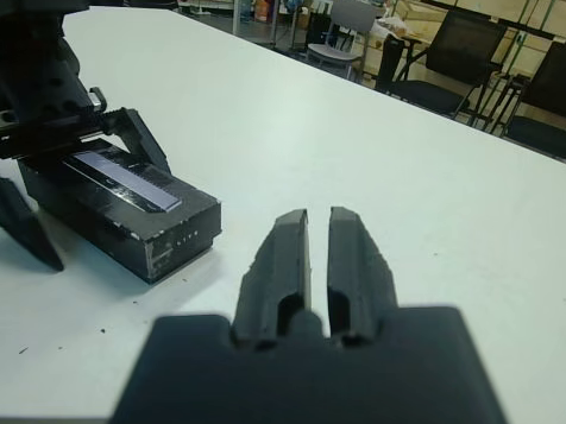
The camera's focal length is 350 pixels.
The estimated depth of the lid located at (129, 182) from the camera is 0.22 m.
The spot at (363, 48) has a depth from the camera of 2.58 m.
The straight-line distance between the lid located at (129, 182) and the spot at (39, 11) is 0.10 m.
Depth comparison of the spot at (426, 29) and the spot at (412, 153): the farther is the spot at (426, 29).
